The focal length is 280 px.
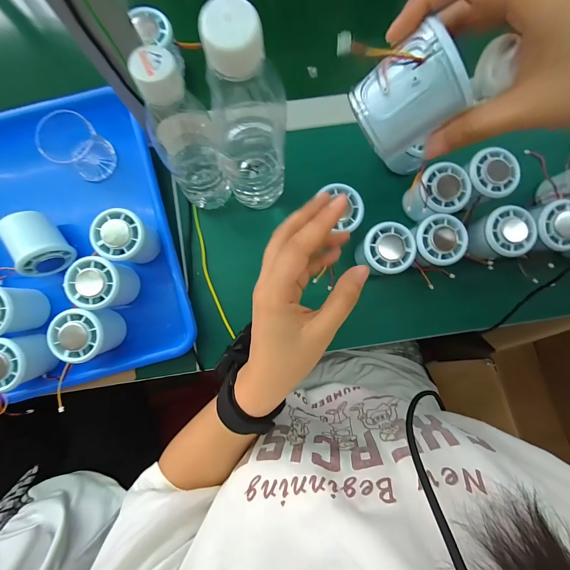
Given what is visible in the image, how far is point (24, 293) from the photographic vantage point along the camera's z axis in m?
0.317

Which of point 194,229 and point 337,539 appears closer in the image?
point 337,539

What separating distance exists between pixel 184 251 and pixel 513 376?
778 mm

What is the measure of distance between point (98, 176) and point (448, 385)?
627mm

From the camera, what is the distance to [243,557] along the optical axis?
184 mm

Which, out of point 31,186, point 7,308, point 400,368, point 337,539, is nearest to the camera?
point 337,539

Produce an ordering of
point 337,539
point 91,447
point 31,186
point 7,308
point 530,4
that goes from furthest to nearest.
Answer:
point 91,447
point 31,186
point 7,308
point 337,539
point 530,4

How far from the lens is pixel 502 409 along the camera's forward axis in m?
0.446

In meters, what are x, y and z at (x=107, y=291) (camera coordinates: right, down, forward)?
(-0.191, 0.007, 0.303)

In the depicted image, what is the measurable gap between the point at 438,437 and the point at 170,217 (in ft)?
1.224

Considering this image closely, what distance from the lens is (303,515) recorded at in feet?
0.654

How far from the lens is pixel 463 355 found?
54.2 centimetres

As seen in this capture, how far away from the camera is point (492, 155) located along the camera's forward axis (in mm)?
324

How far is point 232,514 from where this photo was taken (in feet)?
0.700

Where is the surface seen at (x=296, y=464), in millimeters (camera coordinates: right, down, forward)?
(10, 150, 235)

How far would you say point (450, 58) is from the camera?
152 millimetres

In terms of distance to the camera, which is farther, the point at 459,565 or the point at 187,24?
the point at 187,24

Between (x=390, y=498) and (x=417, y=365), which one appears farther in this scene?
(x=417, y=365)

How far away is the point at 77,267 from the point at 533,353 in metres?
0.843

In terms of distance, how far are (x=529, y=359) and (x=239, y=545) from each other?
71.9cm

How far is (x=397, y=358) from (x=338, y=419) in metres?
0.242

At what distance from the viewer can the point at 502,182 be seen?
1.054ft

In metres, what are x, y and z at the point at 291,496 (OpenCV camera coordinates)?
(0.005, 0.160, 0.214)
